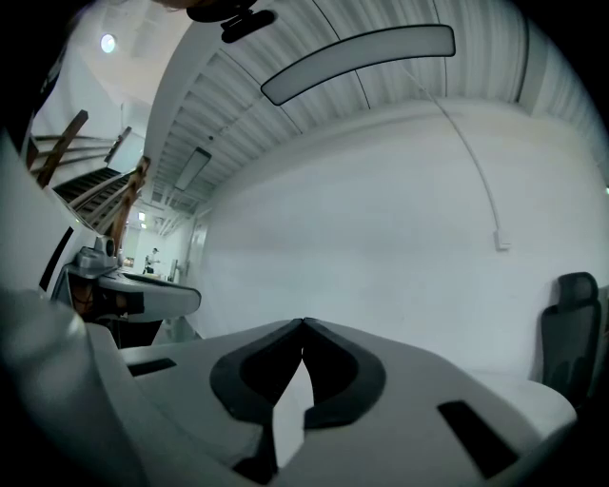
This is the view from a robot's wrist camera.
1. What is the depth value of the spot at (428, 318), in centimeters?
52.5
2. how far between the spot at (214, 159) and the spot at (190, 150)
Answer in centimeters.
44.8
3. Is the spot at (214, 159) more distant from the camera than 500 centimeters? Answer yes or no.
No.
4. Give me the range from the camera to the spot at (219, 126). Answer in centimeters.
146.3
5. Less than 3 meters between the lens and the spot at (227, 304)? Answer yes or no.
Yes.
